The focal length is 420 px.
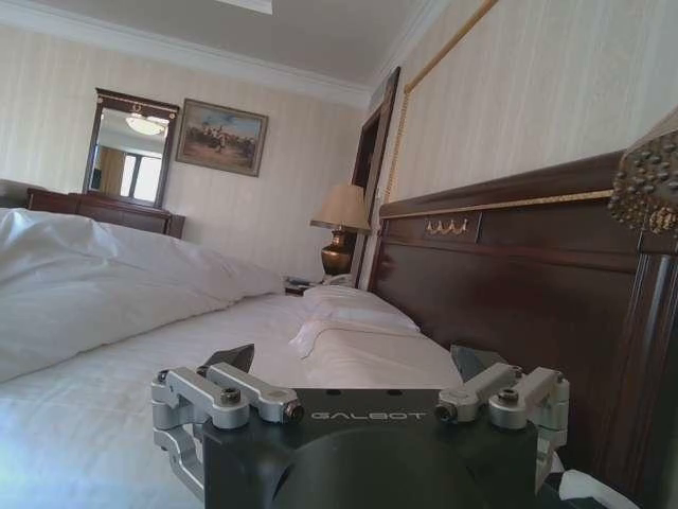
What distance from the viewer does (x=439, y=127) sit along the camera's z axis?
1.945 m

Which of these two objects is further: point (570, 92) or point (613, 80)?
point (570, 92)

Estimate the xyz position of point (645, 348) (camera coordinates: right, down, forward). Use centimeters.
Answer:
(48.1, 13.9, 63.5)

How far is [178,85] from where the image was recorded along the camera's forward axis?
386.1 cm

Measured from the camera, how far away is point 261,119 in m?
3.982

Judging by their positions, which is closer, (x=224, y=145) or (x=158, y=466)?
(x=158, y=466)

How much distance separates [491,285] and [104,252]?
103.3 centimetres

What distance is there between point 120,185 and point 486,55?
3421 mm

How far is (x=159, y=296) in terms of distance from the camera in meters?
1.171

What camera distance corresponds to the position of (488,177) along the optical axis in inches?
53.89

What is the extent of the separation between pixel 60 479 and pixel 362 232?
7.872ft

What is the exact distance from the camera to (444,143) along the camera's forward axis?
6.031 ft

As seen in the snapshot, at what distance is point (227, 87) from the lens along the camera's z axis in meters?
3.923

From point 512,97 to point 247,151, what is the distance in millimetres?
3062

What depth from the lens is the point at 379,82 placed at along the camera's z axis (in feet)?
12.121

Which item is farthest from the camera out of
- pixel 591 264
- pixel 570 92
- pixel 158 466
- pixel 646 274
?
pixel 570 92

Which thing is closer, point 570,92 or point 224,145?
point 570,92

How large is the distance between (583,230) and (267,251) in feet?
11.254

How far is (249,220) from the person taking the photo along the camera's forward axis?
4.031 metres

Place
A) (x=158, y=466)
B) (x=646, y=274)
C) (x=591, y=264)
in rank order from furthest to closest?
1. (x=591, y=264)
2. (x=646, y=274)
3. (x=158, y=466)

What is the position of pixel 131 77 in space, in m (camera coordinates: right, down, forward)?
(-1.867, -1.664, 3.800)

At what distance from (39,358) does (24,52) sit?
4.157 metres

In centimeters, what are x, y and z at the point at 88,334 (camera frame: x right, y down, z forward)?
(-53.4, 16.6, 89.6)
